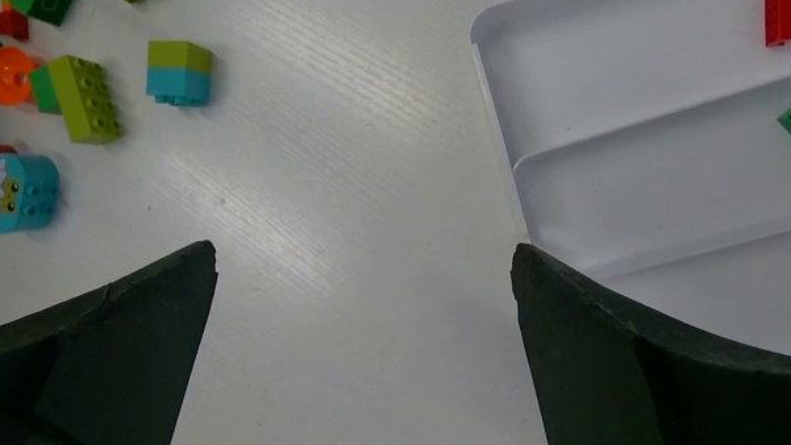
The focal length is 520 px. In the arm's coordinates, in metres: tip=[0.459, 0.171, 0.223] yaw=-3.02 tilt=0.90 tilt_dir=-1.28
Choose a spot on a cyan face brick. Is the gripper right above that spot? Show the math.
Cyan face brick: at (16, 192)
Going straight down, the gripper lands at: (441, 219)
Gap right in the image ~ -0.319 m
Gap up in the image ~ 0.020 m
Image right, in the arm's axes = (cos(yaw), sin(yaw)) = (cos(-3.02), sin(-3.02)) = (-0.993, -0.121)
Image up, in the arm's axes = (-sin(yaw), cos(yaw)) = (0.121, -0.993)
Move = gap right * image right + gap up * image up = -0.319 * (-0.993, -0.121) + 0.020 * (0.121, -0.993) = (0.319, 0.019) m
Goal = tip + move = (0.459, 0.171) + (0.319, 0.019) = (0.778, 0.190) m
Length of the move = sqrt(0.319**2 + 0.019**2) = 0.320 m
Lined up (within 0.02 m)? 0.320 >= 0.02, so no
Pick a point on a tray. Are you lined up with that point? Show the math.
Tray: at (635, 46)
Going straight down, the gripper lands at: (441, 219)
Gap right in the image ~ 0.122 m
Gap up in the image ~ 0.109 m
Image right, in the arm's axes = (cos(yaw), sin(yaw)) = (cos(-3.02), sin(-3.02)) = (-0.993, -0.121)
Image up, in the arm's axes = (-sin(yaw), cos(yaw)) = (0.121, -0.993)
Move = gap right * image right + gap up * image up = 0.122 * (-0.993, -0.121) + 0.109 * (0.121, -0.993) = (-0.108, -0.123) m
Goal = tip + move = (0.459, 0.171) + (-0.108, -0.123) = (0.351, 0.048) m
Length of the move = sqrt((-0.108)**2 + (-0.123)**2) = 0.164 m
Lined up (within 0.02 m)? 0.164 >= 0.02, so no
